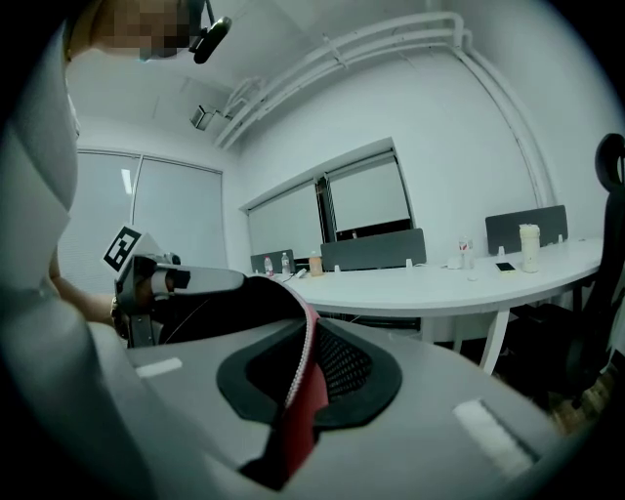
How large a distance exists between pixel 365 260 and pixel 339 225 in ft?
1.633

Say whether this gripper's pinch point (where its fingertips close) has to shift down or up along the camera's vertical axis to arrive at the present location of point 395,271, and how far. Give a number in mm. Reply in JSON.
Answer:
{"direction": "down", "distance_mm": 107}

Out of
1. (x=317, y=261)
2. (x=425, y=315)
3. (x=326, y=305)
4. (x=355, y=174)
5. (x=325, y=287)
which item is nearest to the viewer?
(x=425, y=315)

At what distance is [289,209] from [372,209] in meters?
0.919

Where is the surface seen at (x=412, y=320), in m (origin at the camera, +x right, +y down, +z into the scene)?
(0.929, 0.711, 1.165)

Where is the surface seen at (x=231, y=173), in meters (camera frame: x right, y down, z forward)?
(-1.271, -1.118, 1.966)

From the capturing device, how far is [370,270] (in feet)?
3.386

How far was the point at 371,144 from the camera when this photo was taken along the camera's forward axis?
3.335ft

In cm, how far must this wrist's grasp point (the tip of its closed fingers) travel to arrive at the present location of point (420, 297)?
51.2

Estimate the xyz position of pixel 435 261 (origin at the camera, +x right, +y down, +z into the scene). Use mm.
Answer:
(800, 101, 821)

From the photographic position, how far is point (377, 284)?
0.673 meters

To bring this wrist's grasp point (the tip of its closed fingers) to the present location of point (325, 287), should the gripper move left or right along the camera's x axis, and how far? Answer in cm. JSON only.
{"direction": "right", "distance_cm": 6.8}

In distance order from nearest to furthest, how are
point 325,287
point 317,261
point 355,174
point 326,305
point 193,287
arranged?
1. point 193,287
2. point 326,305
3. point 325,287
4. point 317,261
5. point 355,174

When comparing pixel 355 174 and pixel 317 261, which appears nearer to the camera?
pixel 317 261

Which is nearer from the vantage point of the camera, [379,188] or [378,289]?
[378,289]

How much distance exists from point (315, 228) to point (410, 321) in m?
1.317

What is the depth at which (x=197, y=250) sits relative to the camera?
1.515 metres

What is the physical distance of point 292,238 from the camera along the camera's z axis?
1665mm

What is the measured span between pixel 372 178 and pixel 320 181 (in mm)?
554

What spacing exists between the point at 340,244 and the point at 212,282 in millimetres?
1054

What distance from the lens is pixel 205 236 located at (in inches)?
63.60

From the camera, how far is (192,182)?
4.910 feet

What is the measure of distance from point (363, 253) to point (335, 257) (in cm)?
23.3

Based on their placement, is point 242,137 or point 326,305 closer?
point 326,305

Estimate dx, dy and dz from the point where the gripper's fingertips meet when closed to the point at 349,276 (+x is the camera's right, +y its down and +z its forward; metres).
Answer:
(0.232, 0.148, 0.832)

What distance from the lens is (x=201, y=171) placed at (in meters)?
1.586

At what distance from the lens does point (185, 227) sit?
141.3cm
